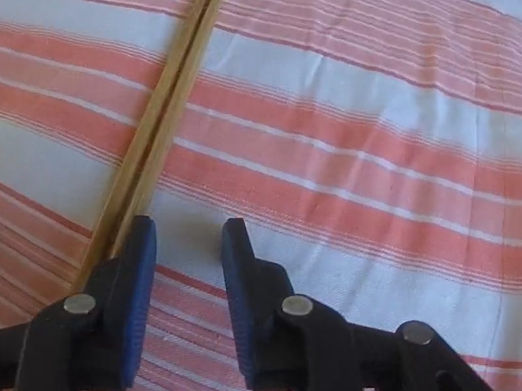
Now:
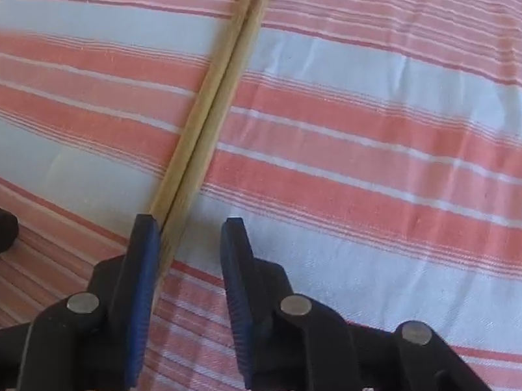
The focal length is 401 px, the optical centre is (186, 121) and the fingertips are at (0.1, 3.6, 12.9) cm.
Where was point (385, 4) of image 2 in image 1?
[310, 7]
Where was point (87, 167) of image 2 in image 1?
[14, 141]
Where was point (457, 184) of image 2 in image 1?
[361, 175]
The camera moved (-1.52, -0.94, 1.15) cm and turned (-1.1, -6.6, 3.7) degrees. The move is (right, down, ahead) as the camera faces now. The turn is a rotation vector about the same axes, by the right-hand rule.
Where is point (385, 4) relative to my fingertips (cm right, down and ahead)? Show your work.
Match in image 1: (310, 7)
Lens distortion: too large to triangulate
Estimated depth ≈ 16.5 cm
Right of the camera ≈ 9.4 cm
Down from the camera ≈ -5.5 cm
From the fingertips = (right, down, depth) - fingertips = (9.4, -5.5, 16.5) - (0.1, 3.6, 12.9) = (9.3, -9.1, 3.6) cm
Between the fingers? no
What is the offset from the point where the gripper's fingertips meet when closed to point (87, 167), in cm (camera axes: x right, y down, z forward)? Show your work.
Match in image 1: (14, 141)
Lens distortion: large, but it mostly cancels out here
With the camera's turn undone = (14, 141) rotated by (1.1, 6.6, -3.7) degrees = (68, 142)
Disparity in y = 142 - 167 = -25 px
Pixels from centre = 142 - 121 = 21 px
Depth = (focal length · move down - pixels from centre · move ahead) / disparity = (401 · (-0.94) - 21 · 1.15) / (-25) = (-376.94 - 24.15) / (-25) = -401.09 / (-25) = 16.0 cm
Right of the camera = (x - centre x) · depth / focal length = (87 - 186) · 16.0 / 401 = -4.0 cm
Down from the camera = (y - centre y) · depth / focal length = (167 - 121) · 16.0 / 401 = 1.8 cm
From the fingertips = (right, down, depth) - fingertips = (-4.0, 1.8, 16.0) - (0.1, 3.6, 12.9) = (-4.1, -1.8, 3.1) cm
Between the fingers? no
